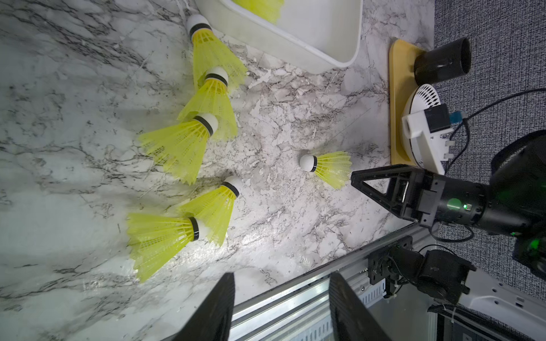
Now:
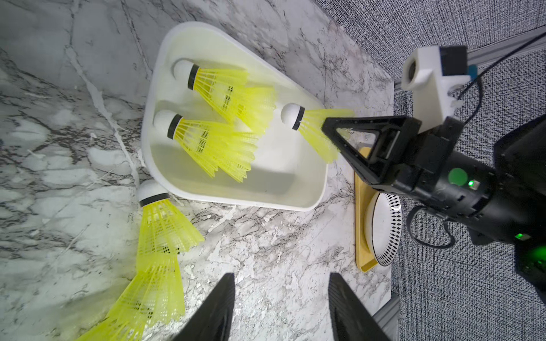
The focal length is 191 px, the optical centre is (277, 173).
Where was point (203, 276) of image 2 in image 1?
[247, 128]
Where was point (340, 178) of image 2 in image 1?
[373, 72]
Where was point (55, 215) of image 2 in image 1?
[128, 35]
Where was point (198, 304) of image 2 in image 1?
[245, 151]
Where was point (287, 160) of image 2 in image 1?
[317, 36]
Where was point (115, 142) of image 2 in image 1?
out of view
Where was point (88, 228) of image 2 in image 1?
[153, 54]
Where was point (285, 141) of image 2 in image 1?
[314, 15]
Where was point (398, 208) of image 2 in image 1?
hidden
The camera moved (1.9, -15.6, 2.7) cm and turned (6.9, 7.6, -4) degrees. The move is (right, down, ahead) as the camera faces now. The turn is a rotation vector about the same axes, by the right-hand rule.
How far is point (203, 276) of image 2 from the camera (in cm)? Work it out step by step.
In image 1: (247, 128)
Lens distortion: small, but non-square pixels can throw off triangulation
Depth by eye ≈ 24.3 cm
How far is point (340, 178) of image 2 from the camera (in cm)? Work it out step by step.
In image 1: (373, 72)
Lens distortion: small, but non-square pixels can throw off triangulation
Depth by eye ≈ 44.8 cm
